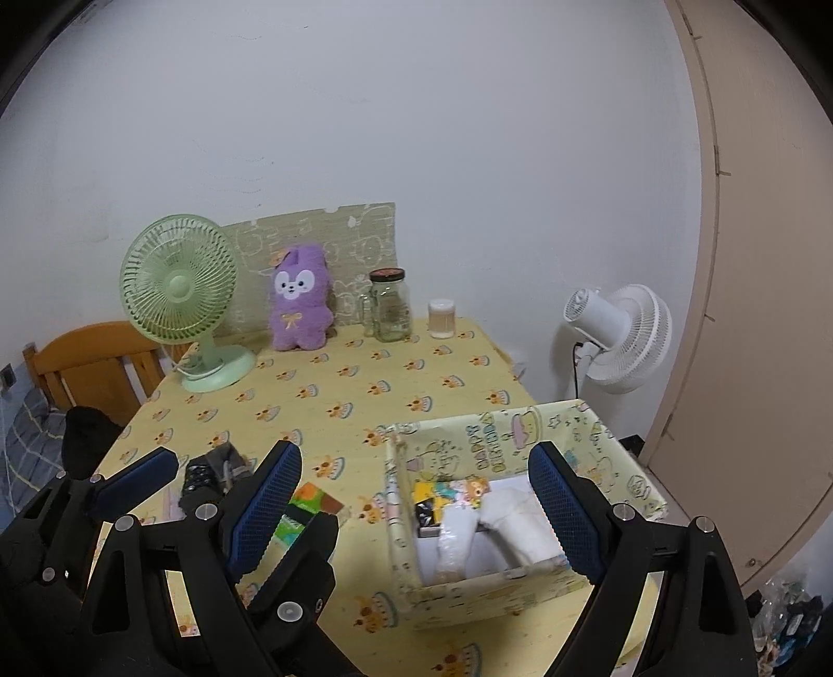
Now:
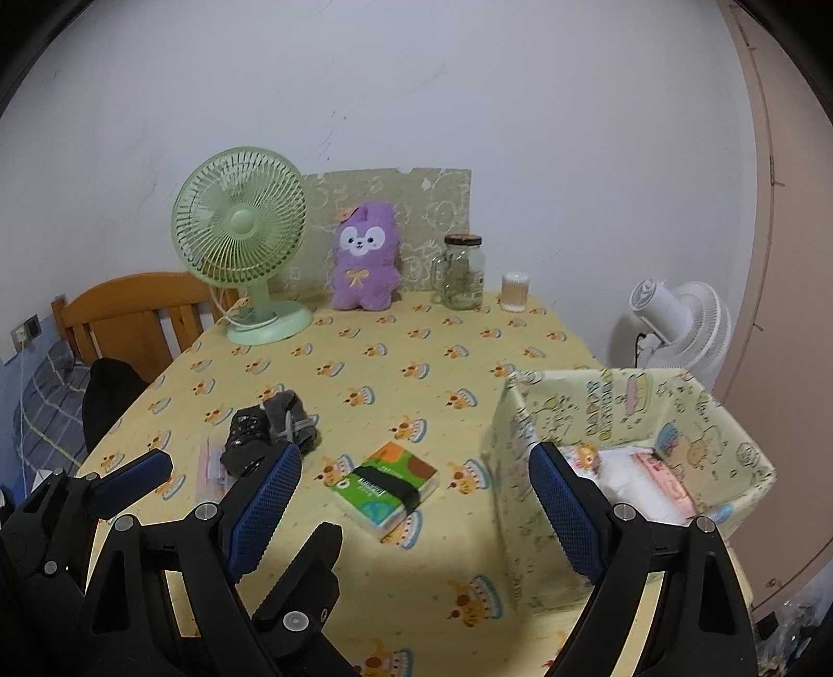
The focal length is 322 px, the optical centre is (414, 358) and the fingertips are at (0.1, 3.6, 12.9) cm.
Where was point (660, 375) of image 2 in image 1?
[551, 409]
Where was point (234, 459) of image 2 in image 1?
[188, 503]
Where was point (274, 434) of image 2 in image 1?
[219, 479]
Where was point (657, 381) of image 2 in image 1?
[547, 416]
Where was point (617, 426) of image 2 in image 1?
[509, 459]
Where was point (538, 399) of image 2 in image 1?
[419, 445]
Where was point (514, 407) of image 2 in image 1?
[385, 459]
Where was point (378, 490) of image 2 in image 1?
[296, 524]
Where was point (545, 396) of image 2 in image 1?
[425, 442]
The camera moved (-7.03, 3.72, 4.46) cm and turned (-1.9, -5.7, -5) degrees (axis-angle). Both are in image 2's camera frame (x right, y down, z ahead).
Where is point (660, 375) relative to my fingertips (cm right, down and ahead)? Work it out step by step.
Match in image 1: (551, 409)
Lens distortion: too large to triangulate
Depth by eye ≈ 22.8 cm
Right of the camera ≈ 22.4 cm
Down from the camera ≈ 1.5 cm
Offset = (right, down, depth) - fingertips = (22.4, 1.5, 22.8) - (0.1, 3.6, 12.9) = (22.3, -2.1, 9.9) cm
Between the fingers? no
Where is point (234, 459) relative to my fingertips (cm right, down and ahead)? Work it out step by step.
Match in image 1: (188, 503)
Lens distortion: too large to triangulate
Depth by eye ≈ 22.8 cm
Right of the camera ≈ -15.0 cm
Down from the camera ≈ 8.4 cm
Offset = (right, down, depth) - fingertips = (-15.0, 8.4, 22.8) - (0.1, 3.6, 12.9) = (-15.1, 4.8, 9.9) cm
Between the fingers? no
